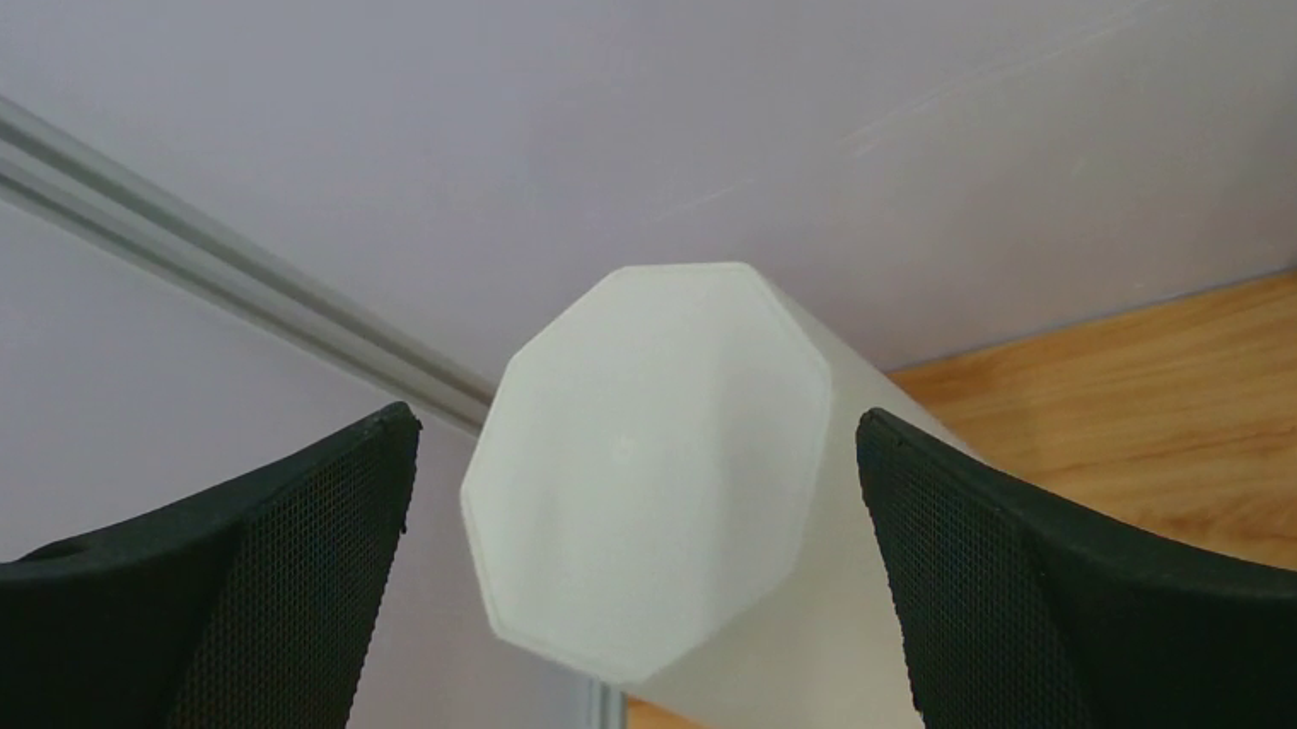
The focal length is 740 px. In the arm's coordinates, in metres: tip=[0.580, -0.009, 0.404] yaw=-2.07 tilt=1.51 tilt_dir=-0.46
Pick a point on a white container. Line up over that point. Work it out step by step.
White container: pixel (671, 542)
Spot straight below the gripper: (854, 583)
Error right in the picture ≈ -0.049 m
Error up in the picture ≈ 0.012 m
Picture right, in the arm's axes = (cos(yaw), sin(yaw)) = (cos(-2.07), sin(-2.07)) = (-0.479, -0.878)
Picture up, in the arm's axes = (-sin(yaw), cos(yaw)) = (0.878, -0.479)
Move = error right * picture right + error up * picture up = -0.049 * (-0.479, -0.878) + 0.012 * (0.878, -0.479) = (0.034, 0.037) m
New position = tip + move = (0.580, -0.009) + (0.034, 0.037) = (0.614, 0.028) m
Distance to move = sqrt(0.034^2 + 0.037^2) = 0.050 m
Already lined up (within 0.02 m)? 0.050 >= 0.02, so no
